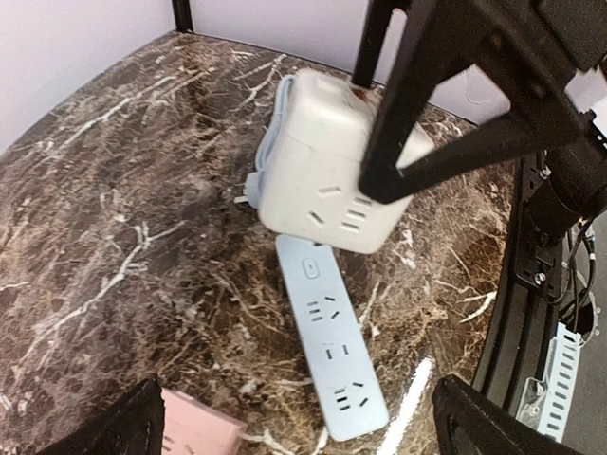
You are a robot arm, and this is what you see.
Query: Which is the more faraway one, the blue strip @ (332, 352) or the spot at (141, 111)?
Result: the spot at (141, 111)
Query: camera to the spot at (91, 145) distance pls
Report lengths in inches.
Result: 14.9 inches
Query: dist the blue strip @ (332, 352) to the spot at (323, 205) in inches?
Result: 5.7 inches
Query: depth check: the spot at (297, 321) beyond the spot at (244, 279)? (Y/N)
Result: N
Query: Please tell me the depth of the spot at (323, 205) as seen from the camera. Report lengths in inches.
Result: 4.8 inches
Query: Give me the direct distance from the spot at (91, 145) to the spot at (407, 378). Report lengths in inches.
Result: 18.3 inches
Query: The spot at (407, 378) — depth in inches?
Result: 9.4 inches
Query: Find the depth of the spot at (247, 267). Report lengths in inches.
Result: 11.4 inches
